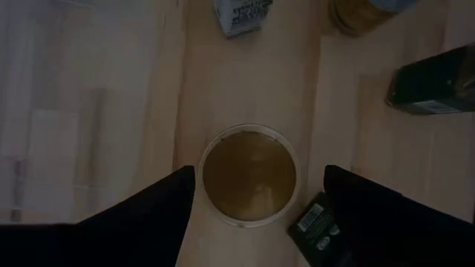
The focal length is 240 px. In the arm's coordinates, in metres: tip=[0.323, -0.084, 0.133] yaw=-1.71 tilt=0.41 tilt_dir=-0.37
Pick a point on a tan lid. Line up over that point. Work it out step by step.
Tan lid: pixel (249, 174)
Going straight down, the gripper lands at: (251, 171)
Error right in the picture ≈ -0.002 m
Error up in the picture ≈ -0.001 m
Picture right, in the arm's axes = (cos(yaw), sin(yaw)) = (cos(-1.71), sin(-1.71)) = (-0.139, -0.990)
Picture up, in the arm's axes = (-sin(yaw), cos(yaw)) = (0.990, -0.139)
Move = error right × picture right + error up × picture up = -0.002 × (-0.139, -0.990) + (-0.001) × (0.990, -0.139) = (-0.001, 0.002) m
Target = tip + move = (0.323, -0.084) + (-0.001, 0.002) = (0.322, -0.082) m
Length of the move = √((-0.001)² + 0.002²) = 0.002 m
Lined up before moving (within 0.02 m)? 0.002 < 0.02, so yes
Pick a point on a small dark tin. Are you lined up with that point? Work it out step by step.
Small dark tin: pixel (319, 225)
Going straight down, the gripper lands at: (251, 171)
Error right in the picture ≈ 0.071 m
Error up in the picture ≈ -0.056 m
Picture right, in the arm's axes = (cos(yaw), sin(yaw)) = (cos(-1.71), sin(-1.71)) = (-0.139, -0.990)
Picture up, in the arm's axes = (-sin(yaw), cos(yaw)) = (0.990, -0.139)
Move = error right × picture right + error up × picture up = 0.071 × (-0.139, -0.990) + (-0.056) × (0.990, -0.139) = (-0.065, -0.063) m
Target = tip + move = (0.323, -0.084) + (-0.065, -0.063) = (0.258, -0.147) m
Length of the move = √((-0.065)² + (-0.063)²) = 0.091 m
Lined up (within 0.02 m)? 0.091 ≥ 0.02, so no
